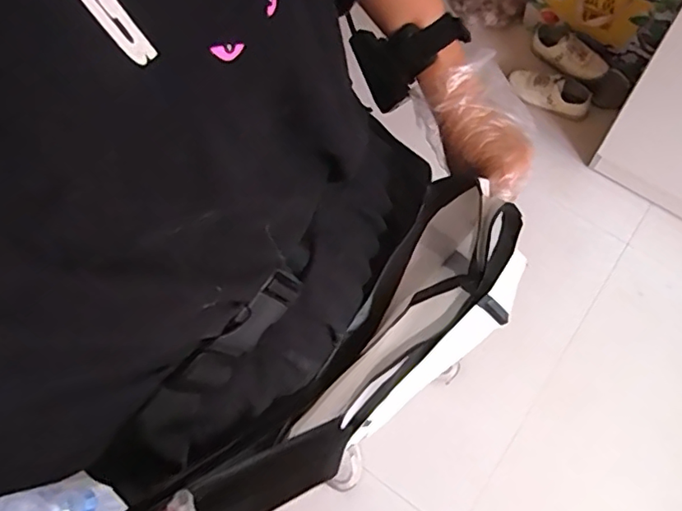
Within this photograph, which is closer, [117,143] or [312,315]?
[117,143]

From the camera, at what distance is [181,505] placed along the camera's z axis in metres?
0.324

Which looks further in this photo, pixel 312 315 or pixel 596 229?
pixel 596 229

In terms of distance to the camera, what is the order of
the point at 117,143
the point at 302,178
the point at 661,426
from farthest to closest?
the point at 661,426 > the point at 302,178 > the point at 117,143

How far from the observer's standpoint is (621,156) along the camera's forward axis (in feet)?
3.829

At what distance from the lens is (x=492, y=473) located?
114.8cm

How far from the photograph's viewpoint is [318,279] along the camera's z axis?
0.364 metres

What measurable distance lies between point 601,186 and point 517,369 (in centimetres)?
49.0

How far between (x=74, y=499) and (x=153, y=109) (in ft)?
3.700

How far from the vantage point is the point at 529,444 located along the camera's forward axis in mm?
1159

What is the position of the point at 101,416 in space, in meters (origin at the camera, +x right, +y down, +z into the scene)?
(-0.117, 0.080, 0.304)

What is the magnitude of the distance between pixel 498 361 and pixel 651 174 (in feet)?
1.765

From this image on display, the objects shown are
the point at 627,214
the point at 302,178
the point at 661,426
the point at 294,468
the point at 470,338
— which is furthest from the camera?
the point at 627,214

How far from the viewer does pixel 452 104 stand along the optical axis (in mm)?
430

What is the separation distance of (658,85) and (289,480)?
1.009 m

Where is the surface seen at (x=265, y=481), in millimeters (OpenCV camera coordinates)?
(-46, 146, 379)

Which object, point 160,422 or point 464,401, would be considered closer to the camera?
point 160,422

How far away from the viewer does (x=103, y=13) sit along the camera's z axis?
0.178 metres

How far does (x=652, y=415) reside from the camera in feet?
3.740

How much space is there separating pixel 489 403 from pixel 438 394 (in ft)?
0.371

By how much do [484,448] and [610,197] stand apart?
656 mm

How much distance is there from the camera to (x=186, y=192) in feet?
0.775

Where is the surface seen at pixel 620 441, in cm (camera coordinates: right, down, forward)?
(60.6, 40.2, 114.5)
